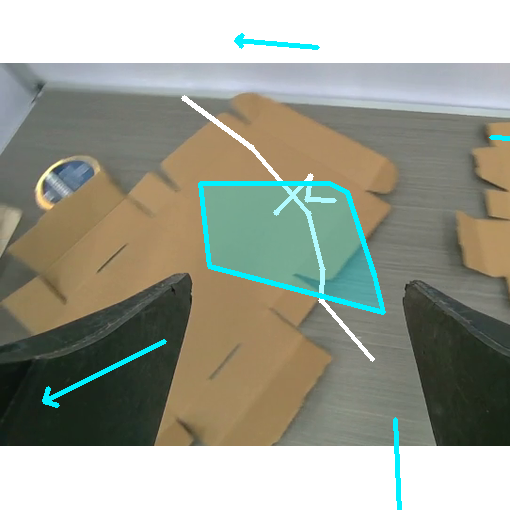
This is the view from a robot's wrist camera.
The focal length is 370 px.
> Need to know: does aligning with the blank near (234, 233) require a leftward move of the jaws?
yes
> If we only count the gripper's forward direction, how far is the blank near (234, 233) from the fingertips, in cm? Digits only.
28.9
